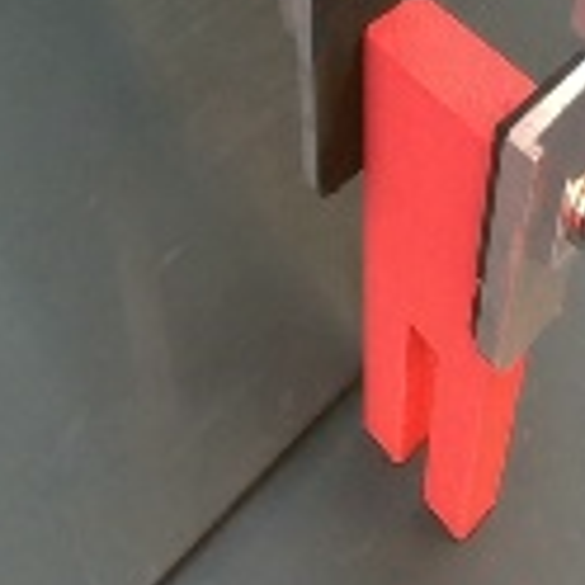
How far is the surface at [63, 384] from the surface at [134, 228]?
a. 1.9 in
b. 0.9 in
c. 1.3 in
c

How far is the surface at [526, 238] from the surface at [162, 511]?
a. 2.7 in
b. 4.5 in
b

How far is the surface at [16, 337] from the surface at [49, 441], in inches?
0.8 in

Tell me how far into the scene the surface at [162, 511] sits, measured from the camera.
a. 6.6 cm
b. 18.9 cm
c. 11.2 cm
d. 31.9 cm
b

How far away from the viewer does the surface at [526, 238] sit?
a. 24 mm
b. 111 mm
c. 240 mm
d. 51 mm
b

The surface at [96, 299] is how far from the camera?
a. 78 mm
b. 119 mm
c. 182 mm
c

